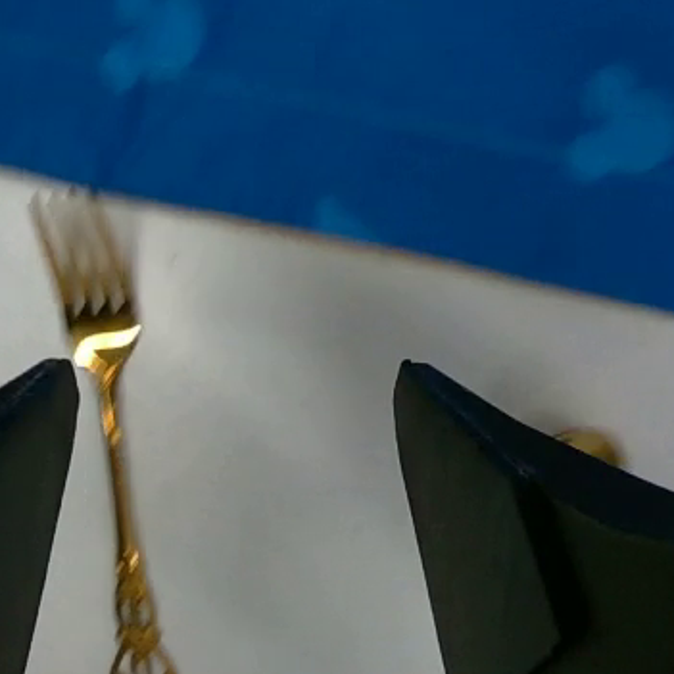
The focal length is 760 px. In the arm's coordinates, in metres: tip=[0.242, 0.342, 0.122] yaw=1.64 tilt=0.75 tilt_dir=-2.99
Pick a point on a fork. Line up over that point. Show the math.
Fork: pixel (118, 469)
Going straight down, the gripper lands at: (263, 293)
Offset right in the image ≈ -0.054 m
Offset up in the image ≈ -0.065 m
Image right, in the arm's axes = (cos(yaw), sin(yaw)) = (cos(1.64), sin(1.64)) = (-0.069, 0.998)
Image up, in the arm's axes = (-sin(yaw), cos(yaw)) = (-0.998, -0.069)
Move = offset right × image right + offset up × image up = -0.054 × (-0.069, 0.998) + (-0.065) × (-0.998, -0.069) = (0.069, -0.049) m
New position = tip + move = (0.242, 0.342) + (0.069, -0.049) = (0.311, 0.293) m
Length of the move = √(0.069² + (-0.049)²) = 0.085 m
Already lined up (within 0.02 m)? 0.085 ≥ 0.02, so no
